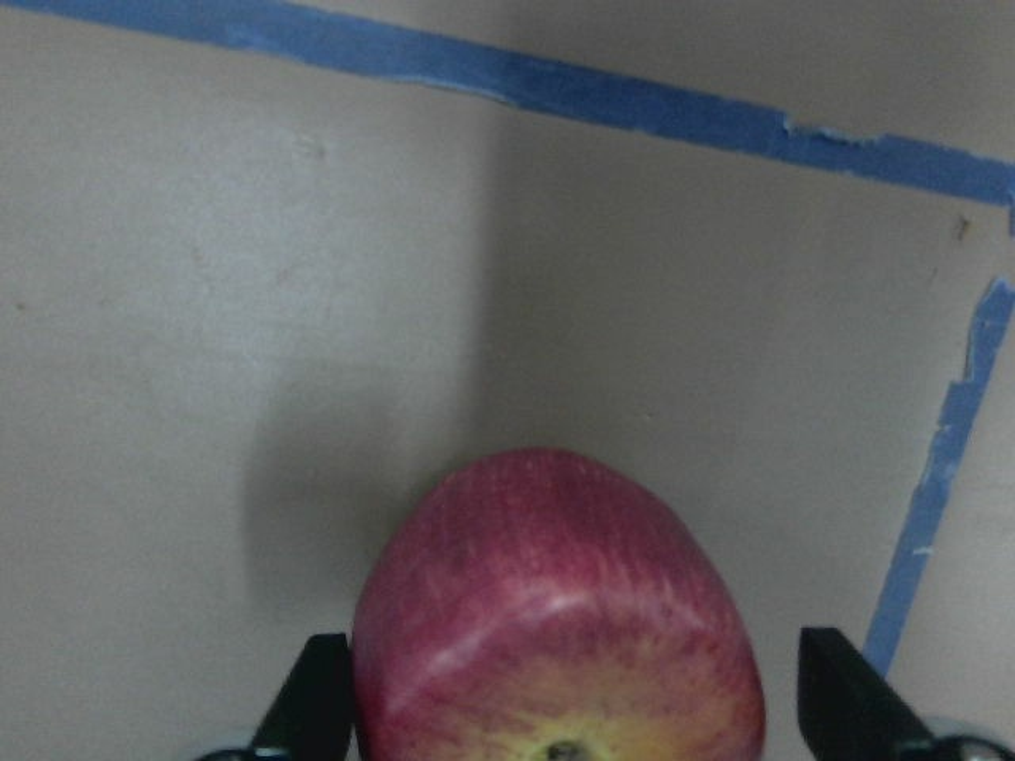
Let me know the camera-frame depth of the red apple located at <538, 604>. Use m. About 0.113 m
